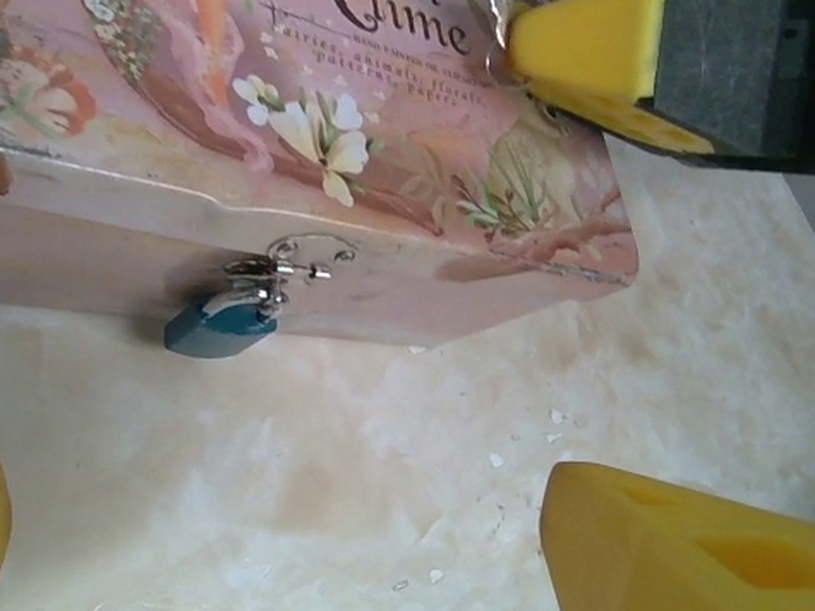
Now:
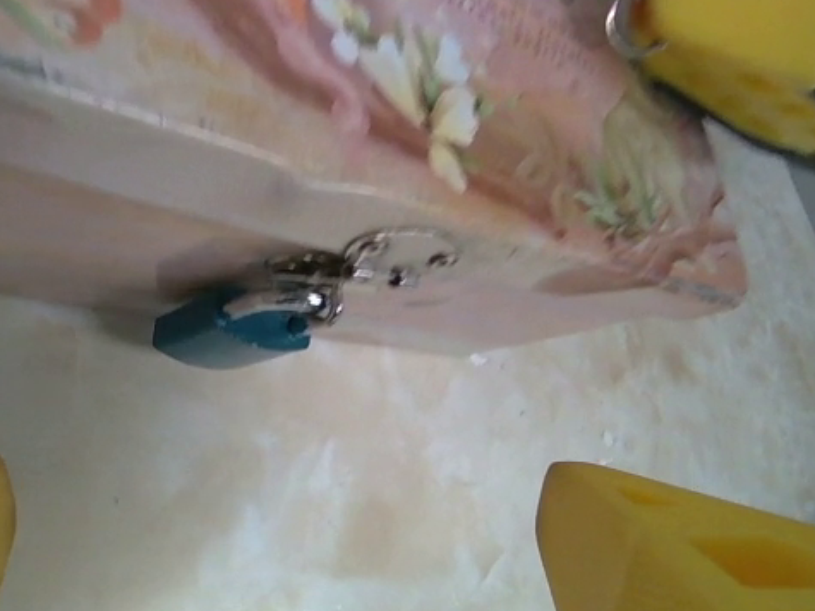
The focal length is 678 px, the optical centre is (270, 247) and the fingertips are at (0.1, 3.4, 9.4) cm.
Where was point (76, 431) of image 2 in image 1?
[44, 409]
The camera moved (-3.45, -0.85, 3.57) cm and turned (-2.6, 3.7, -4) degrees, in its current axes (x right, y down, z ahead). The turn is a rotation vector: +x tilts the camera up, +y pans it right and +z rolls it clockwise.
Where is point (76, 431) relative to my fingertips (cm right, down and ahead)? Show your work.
In image 1: (44, 409)
Lens distortion: small
Without the rotation = (44, 409) rotated by (2.6, -3.7, 4) degrees = (-13, 362)
Disparity in x = -13 - 76 = -89 px
Pixels from centre = -13 - 270 = -283 px
Depth = (focal length * move right - pixels from centre * move ahead) / disparity = (678 * (-3.45) - (-283) * 3.57) / (-89) = (-2339.1 - (-1010.31)) / (-89) = -1328.79 / (-89) = 14.9 cm
Right of the camera = (x - centre x) * depth / focal length = (76 - 270) * 14.9 / 678 = -4.3 cm
Down from the camera = (y - centre y) * depth / focal length = (431 - 247) * 14.9 / 678 = 4.0 cm
From the fingertips = (right, down, depth) - fingertips = (-4.3, 4.0, 14.9) - (0.1, 3.4, 9.4) = (-4.4, 0.6, 5.5) cm
Between the fingers? no
